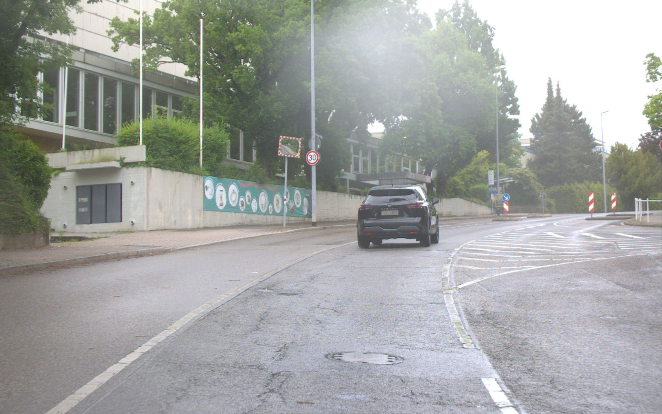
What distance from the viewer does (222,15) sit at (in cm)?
5401

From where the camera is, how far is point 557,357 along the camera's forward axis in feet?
37.6

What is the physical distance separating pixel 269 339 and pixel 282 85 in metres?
46.3

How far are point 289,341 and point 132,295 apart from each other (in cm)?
550

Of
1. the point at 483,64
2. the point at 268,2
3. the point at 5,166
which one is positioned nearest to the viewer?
the point at 5,166

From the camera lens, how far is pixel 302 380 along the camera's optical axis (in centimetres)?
982

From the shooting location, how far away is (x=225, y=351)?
11450 mm

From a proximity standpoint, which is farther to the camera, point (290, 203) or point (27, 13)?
point (290, 203)

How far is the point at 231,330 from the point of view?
12.9m

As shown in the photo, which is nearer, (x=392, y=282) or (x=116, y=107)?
(x=392, y=282)

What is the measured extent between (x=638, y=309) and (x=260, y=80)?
3892 centimetres

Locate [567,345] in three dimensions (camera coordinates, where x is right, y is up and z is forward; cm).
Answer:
(244, -145, 1209)

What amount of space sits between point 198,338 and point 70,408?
4142 millimetres

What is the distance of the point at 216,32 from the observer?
55186 mm

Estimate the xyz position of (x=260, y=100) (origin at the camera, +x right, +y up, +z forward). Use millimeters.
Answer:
(-3333, 4950, 57466)

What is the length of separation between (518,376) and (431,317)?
4.33m

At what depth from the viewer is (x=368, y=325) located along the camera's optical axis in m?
13.5

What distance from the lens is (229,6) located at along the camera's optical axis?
178 feet

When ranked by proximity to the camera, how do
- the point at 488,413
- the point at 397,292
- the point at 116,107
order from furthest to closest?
1. the point at 116,107
2. the point at 397,292
3. the point at 488,413

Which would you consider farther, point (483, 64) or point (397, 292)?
point (483, 64)

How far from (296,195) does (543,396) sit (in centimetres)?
4755

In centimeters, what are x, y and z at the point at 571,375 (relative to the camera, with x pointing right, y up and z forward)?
(213, -150, 1035)

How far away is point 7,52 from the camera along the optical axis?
96.8 ft
